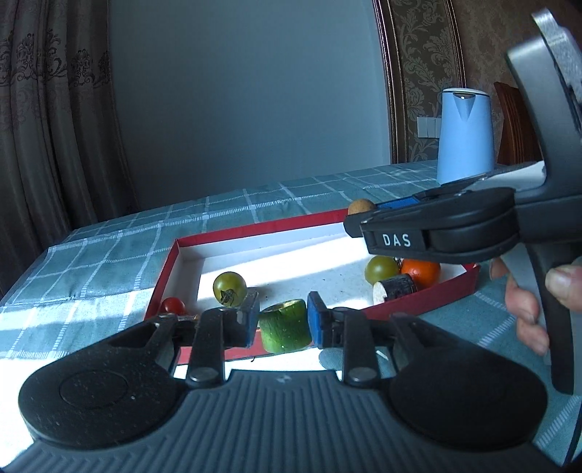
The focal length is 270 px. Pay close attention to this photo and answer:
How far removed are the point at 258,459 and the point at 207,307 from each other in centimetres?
23.8

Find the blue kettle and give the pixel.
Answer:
[464,138]

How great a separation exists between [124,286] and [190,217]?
21.6 cm

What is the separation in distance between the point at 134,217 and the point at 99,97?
34.01 inches

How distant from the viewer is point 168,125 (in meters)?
1.08

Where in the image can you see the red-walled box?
(171,269)

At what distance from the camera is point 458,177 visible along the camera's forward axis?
1.646 feet

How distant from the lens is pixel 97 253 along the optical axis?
0.40m

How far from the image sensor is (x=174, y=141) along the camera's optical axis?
111.3 centimetres

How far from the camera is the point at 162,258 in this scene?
1.197 ft

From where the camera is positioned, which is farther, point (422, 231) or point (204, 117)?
point (204, 117)

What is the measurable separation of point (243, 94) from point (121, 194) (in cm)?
73.8

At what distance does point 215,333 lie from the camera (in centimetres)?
8.3

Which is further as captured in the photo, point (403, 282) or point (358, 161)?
point (358, 161)

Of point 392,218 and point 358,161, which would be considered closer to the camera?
point 392,218

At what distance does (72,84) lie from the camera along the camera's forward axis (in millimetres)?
745

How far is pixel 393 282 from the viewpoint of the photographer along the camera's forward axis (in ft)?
0.70

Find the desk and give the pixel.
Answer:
(109, 247)

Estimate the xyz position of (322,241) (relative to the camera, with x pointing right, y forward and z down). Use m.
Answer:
(0.051, 0.358, 0.015)

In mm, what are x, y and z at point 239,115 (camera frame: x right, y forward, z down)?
(-188, 1075, -493)
